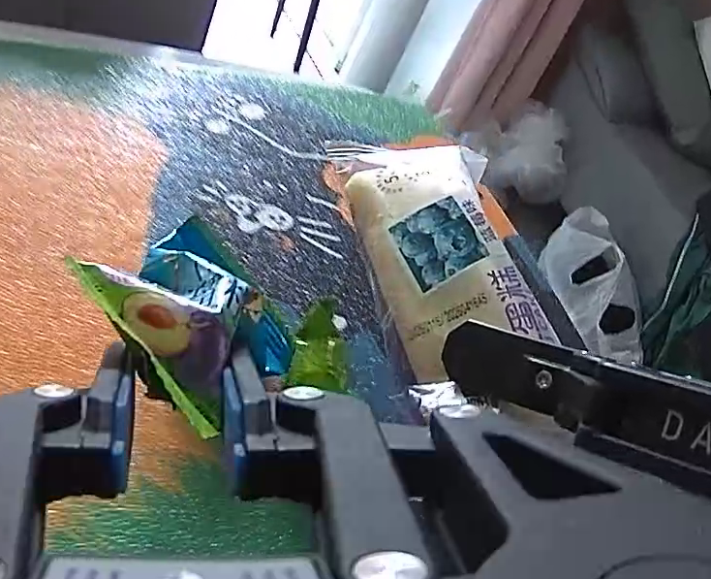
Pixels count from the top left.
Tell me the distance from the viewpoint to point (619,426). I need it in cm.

Roughly 14.3 cm

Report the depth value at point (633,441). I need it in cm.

Roughly 14.0 cm

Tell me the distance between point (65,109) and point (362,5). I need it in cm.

Roughly 171.9 cm

